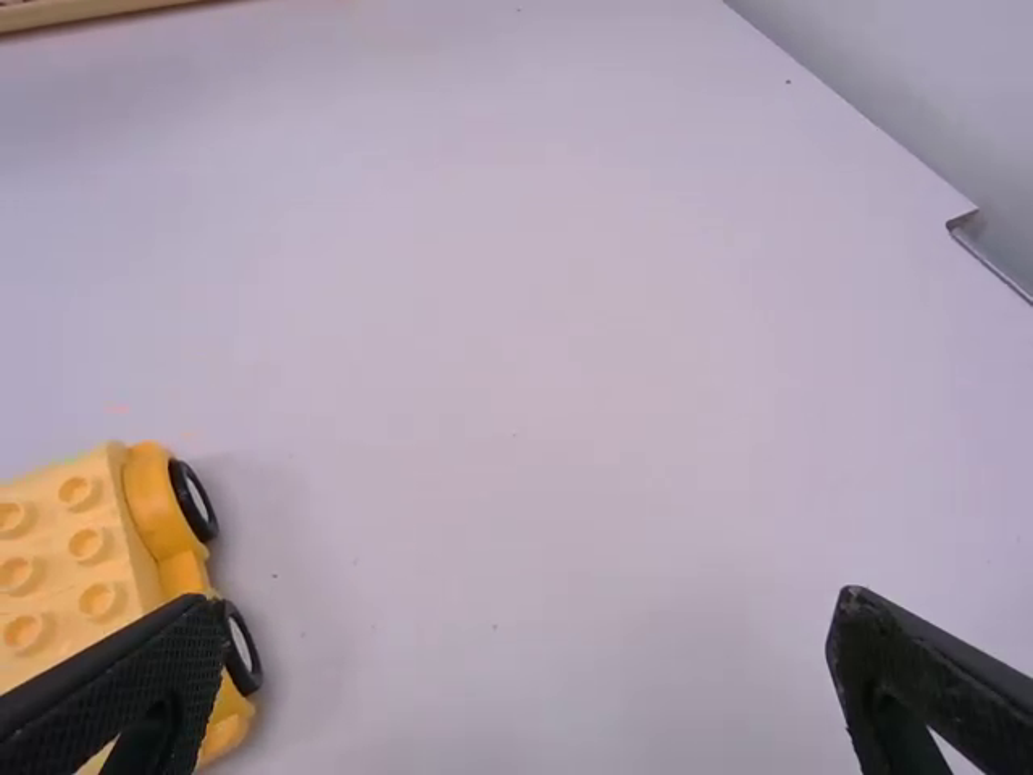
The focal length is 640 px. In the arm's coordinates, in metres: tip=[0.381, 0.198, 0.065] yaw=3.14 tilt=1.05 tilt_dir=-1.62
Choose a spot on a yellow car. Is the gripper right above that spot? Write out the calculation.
Yellow car: pixel (105, 532)
Where the gripper would land: (498, 717)
Error right in the picture ~ -0.100 m
Error up in the picture ~ 0.035 m
Picture right, in the arm's axes = (cos(yaw), sin(yaw)) = (cos(3.14), sin(3.14)) = (-1.000, 0.002)
Picture up, in the arm's axes = (-sin(yaw), cos(yaw)) = (-0.002, -1.000)
Move = error right * picture right + error up * picture up = -0.100 * (-1.000, 0.002) + 0.035 * (-0.002, -1.000) = (0.100, -0.035) m
Target = tip + move = (0.381, 0.198) + (0.100, -0.035) = (0.481, 0.163) m
Length of the move = sqrt(0.100**2 + (-0.035)**2) = 0.106 m
Lined up (within 0.02 m)? 0.106 >= 0.02, so no
